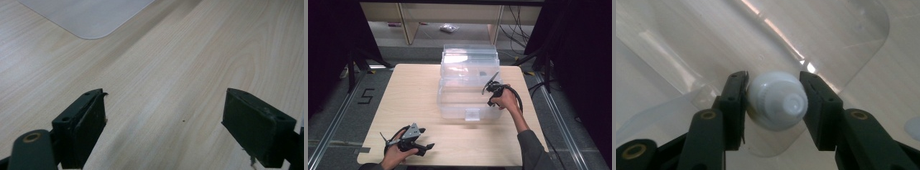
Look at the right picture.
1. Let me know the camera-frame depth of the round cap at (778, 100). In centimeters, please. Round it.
roughly 7 cm
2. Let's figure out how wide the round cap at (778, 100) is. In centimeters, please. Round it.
roughly 3 cm
